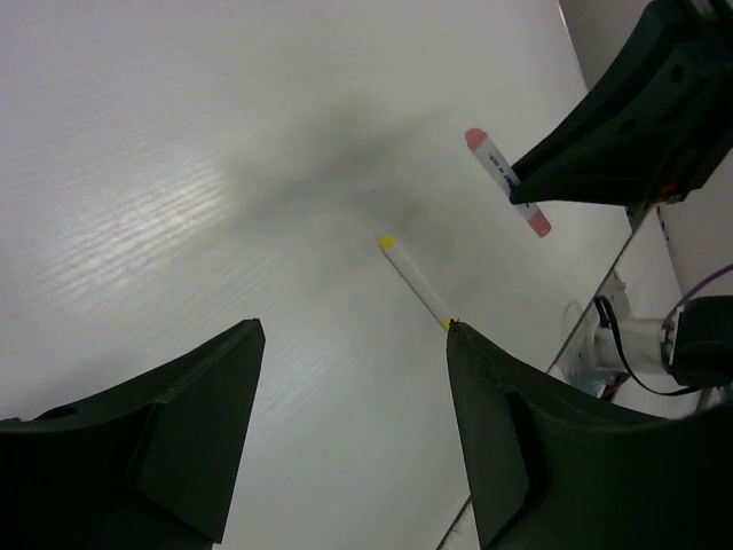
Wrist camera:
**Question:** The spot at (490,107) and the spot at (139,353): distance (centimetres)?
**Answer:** It's about 40.1 cm.

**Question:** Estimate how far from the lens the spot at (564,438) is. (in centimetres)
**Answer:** The camera is 5.9 cm from the spot at (564,438).

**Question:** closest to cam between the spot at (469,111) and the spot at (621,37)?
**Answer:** The closer one is the spot at (469,111).

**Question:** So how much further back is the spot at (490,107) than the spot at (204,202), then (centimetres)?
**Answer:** My estimate is 19.9 cm.

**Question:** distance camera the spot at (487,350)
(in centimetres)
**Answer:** Approximately 11.3 cm.

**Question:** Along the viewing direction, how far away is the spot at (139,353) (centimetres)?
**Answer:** I'd say 23.7 cm.

